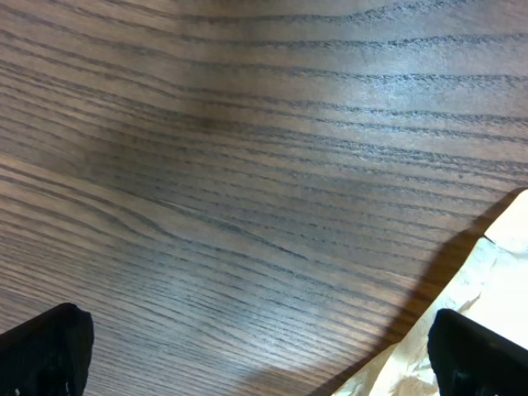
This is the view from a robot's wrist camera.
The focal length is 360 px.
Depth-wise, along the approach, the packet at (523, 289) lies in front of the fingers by 5 centimetres.
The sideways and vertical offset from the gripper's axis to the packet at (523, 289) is 12 centimetres to the right and 3 centimetres down.
